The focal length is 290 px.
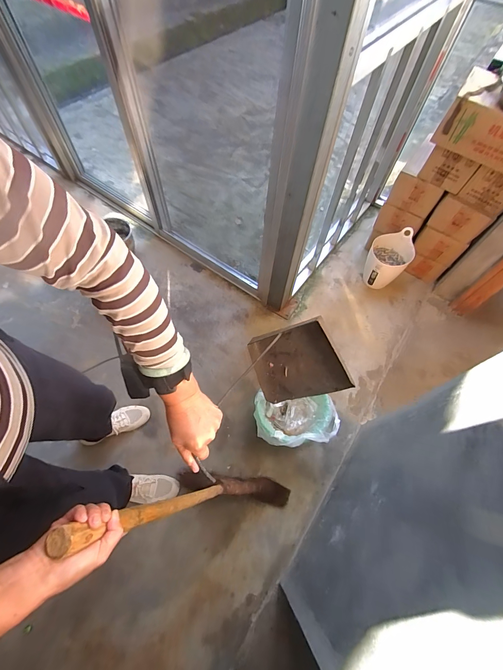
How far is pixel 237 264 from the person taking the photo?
1736mm

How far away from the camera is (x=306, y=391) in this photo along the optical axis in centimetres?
92.2

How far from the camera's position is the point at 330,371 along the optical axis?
873 millimetres

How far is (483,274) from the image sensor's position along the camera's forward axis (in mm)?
1328

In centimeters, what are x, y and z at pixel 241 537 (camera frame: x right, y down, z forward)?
(-3.6, 72.8, 104.3)

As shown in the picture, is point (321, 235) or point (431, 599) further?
point (321, 235)

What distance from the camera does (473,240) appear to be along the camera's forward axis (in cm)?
128.9

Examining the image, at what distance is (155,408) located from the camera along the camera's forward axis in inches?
48.74

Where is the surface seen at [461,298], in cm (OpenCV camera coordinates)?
(104.5, -18.1, 144.6)

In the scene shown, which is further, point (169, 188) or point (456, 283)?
point (169, 188)

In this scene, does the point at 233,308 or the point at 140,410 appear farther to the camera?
the point at 233,308

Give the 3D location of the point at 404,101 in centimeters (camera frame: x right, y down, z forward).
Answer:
(81.6, -124.3, 154.6)

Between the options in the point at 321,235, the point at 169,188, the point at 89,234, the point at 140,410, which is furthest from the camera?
the point at 169,188

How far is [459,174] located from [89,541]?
1.586 m

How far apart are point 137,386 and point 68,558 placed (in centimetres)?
20.8

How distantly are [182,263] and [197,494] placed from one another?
4.011ft

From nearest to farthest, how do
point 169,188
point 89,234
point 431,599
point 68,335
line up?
point 89,234 → point 431,599 → point 68,335 → point 169,188

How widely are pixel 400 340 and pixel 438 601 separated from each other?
1.224 meters

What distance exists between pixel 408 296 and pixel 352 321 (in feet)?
1.289

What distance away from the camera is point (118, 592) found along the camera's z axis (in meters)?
0.958

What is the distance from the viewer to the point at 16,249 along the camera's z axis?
0.749 feet

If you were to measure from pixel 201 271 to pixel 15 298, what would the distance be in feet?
3.033

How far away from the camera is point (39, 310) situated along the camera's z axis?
142.7cm
